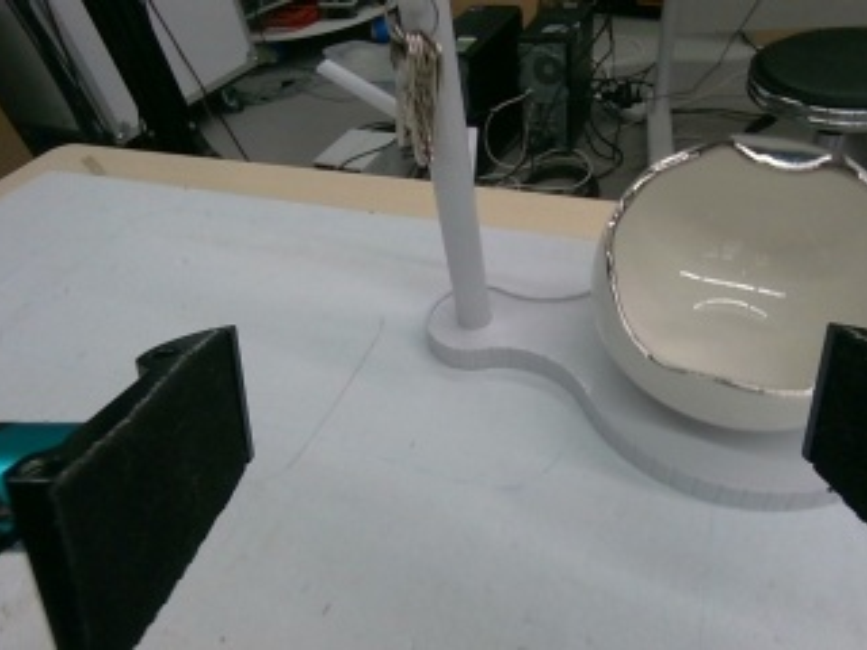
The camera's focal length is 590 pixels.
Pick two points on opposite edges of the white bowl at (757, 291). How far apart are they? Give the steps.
True size ≈ 13.1 cm
Edges: (640, 387), (860, 167)
Size in the image = √((860 - 640)² + (387 - 167)²) = 311 px
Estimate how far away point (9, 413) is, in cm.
36.1
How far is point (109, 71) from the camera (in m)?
1.850
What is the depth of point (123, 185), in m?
0.563
